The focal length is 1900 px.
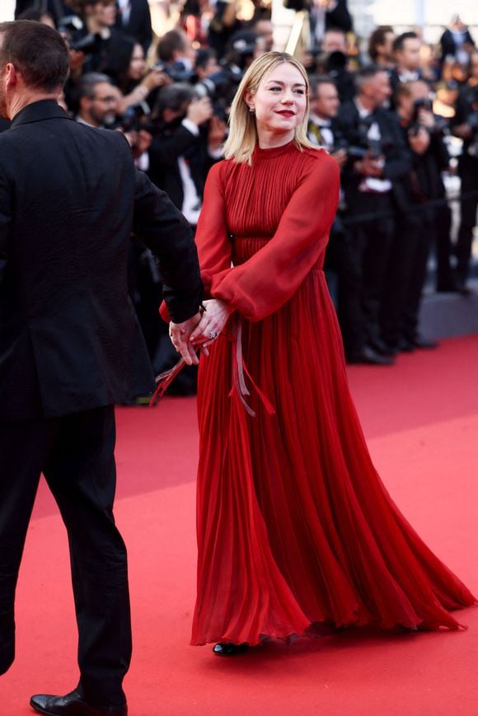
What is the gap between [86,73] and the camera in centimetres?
999

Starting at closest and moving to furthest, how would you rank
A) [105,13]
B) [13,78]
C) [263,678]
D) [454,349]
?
[13,78]
[263,678]
[105,13]
[454,349]

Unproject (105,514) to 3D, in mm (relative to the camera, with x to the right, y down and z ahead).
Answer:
(-304, 358, 4347)

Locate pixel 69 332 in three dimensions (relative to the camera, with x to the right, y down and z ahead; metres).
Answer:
(-0.37, -0.06, 4.15)

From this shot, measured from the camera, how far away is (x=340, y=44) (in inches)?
526

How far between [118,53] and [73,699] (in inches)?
265

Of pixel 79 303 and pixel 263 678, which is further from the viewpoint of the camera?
pixel 263 678

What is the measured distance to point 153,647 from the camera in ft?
17.5

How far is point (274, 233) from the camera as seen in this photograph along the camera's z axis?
17.6 ft

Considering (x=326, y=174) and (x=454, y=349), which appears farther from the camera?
(x=454, y=349)

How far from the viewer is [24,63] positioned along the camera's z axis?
4.11 metres

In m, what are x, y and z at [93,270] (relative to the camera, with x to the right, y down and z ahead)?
(-0.32, -0.19, 4.17)

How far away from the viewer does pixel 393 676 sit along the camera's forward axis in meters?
4.93

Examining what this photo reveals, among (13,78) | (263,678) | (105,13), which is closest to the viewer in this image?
(13,78)

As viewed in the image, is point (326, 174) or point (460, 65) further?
point (460, 65)

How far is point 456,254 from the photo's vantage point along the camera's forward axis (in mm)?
14646

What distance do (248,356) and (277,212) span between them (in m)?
0.43

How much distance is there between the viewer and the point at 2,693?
15.9ft

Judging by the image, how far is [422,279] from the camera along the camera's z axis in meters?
13.2

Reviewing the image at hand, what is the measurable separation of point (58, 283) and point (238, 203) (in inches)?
54.3

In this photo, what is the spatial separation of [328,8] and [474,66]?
1.23 meters

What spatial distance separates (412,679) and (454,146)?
40.7ft

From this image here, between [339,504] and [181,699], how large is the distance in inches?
35.4
